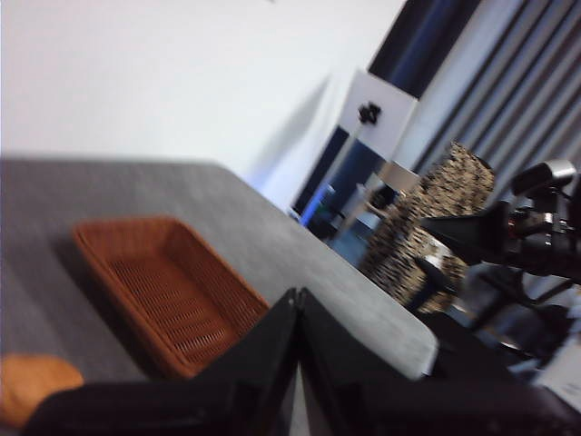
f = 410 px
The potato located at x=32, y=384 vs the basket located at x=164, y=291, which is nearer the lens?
the potato

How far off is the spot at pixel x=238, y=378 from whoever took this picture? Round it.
roughly 8 cm

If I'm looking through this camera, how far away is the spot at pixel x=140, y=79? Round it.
roughly 83 cm

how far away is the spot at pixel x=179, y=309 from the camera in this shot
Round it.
roughly 59 cm

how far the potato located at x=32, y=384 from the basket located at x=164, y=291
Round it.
roughly 26 cm

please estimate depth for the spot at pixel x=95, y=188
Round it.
roughly 76 cm

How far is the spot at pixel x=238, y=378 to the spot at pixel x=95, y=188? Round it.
roughly 78 cm

